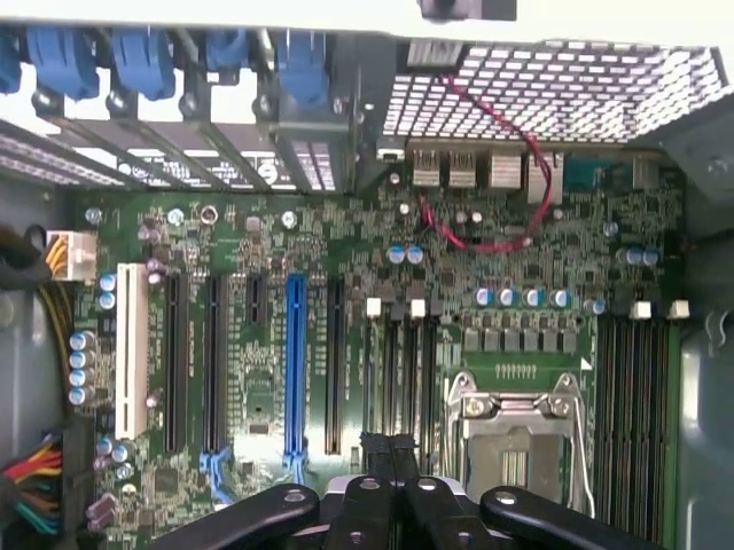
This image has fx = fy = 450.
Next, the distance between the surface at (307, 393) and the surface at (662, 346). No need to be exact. 19 centimetres
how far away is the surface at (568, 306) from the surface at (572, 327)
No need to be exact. 1 centimetre
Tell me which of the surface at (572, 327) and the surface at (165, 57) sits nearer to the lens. the surface at (165, 57)
